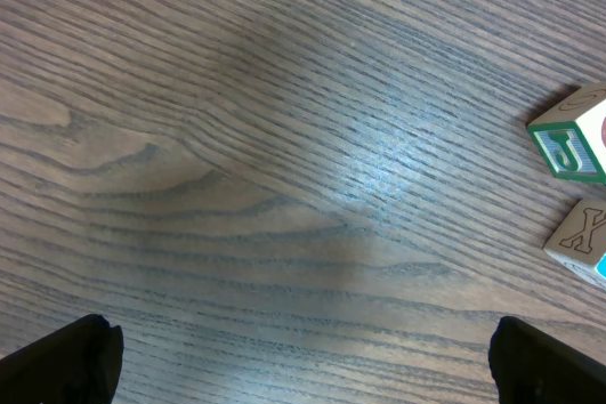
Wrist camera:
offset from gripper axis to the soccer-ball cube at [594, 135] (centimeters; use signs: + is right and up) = [+11, +4]
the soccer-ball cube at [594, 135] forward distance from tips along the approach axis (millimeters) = 66
